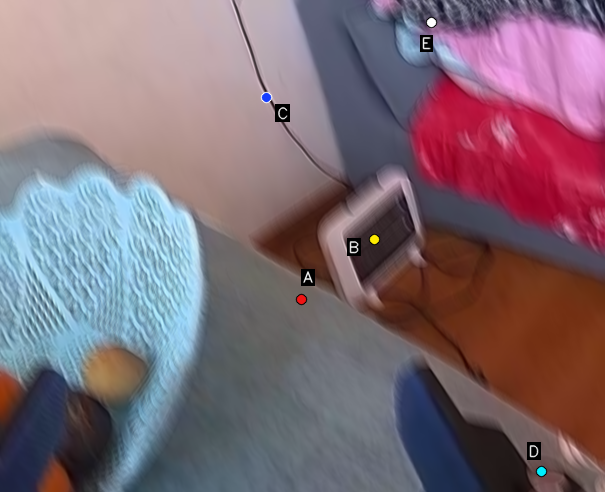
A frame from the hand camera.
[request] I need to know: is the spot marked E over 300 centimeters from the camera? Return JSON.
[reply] {"result": false}
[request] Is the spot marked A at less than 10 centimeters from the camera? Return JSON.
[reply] {"result": false}
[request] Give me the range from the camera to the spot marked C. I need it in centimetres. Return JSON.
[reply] {"result_cm": 146}
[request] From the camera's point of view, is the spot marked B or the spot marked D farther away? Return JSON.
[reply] {"result": "spot marked B"}
